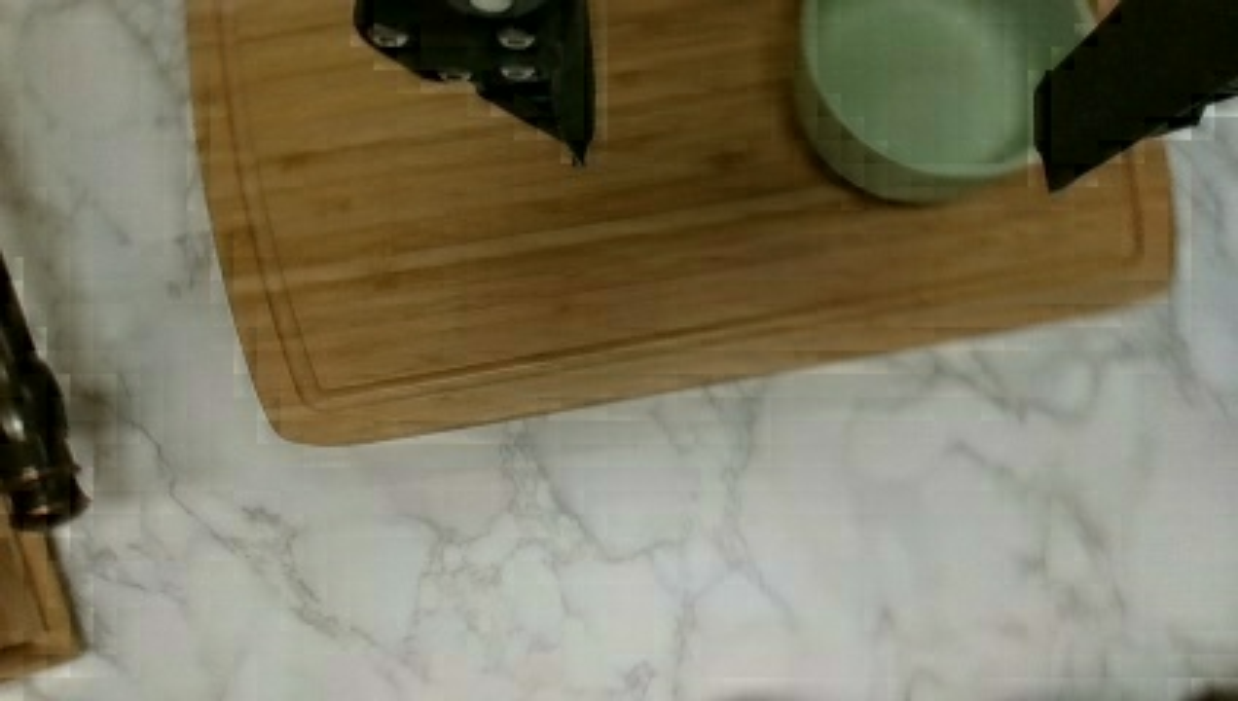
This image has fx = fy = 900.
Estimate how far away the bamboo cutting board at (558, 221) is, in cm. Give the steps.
Real size ≈ 42.5 cm
Edge pixels: (214, 221), (1169, 221)
Size in the image = 1169 − 214 = 955 px
Distance from the camera = focal length × real size / size in the image = 900 × 42.5 / 955 = 40.1 cm
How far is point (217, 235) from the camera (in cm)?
39.0
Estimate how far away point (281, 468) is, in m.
0.394
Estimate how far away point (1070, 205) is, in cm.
40.9
